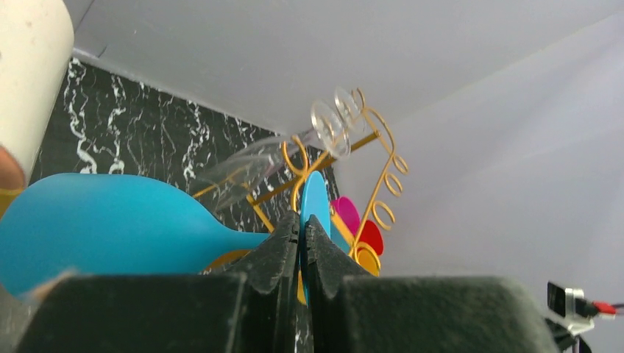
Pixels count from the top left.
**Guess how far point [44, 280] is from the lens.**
0.157 m.

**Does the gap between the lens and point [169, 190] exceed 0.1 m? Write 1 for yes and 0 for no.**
1

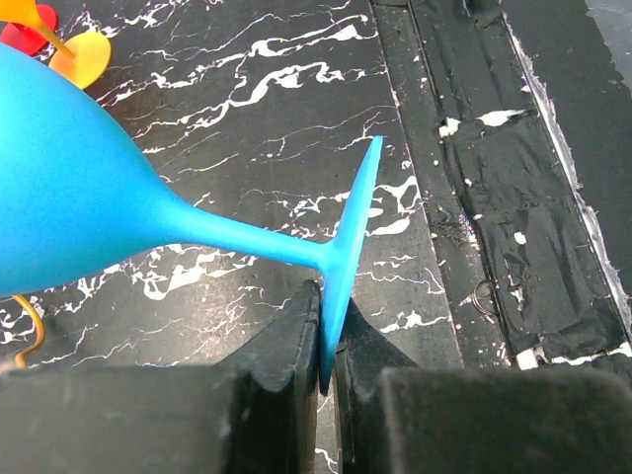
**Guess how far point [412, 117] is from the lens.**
0.318 m.

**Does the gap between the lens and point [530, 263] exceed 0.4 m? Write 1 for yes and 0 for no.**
0

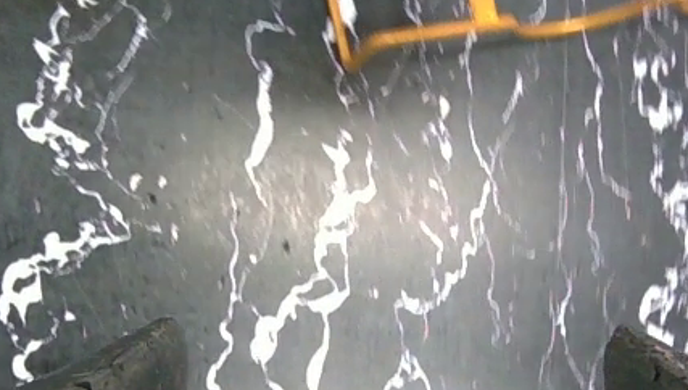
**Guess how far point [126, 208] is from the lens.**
0.320 m.

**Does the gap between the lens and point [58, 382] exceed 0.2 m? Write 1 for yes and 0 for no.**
0

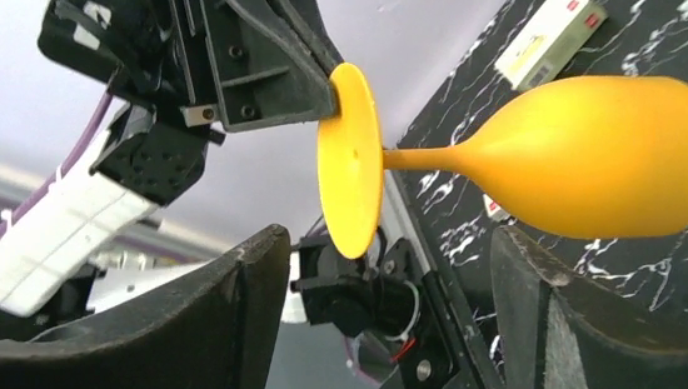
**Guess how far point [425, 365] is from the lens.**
0.551 m.

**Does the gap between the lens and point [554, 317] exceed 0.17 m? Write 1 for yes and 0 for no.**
0

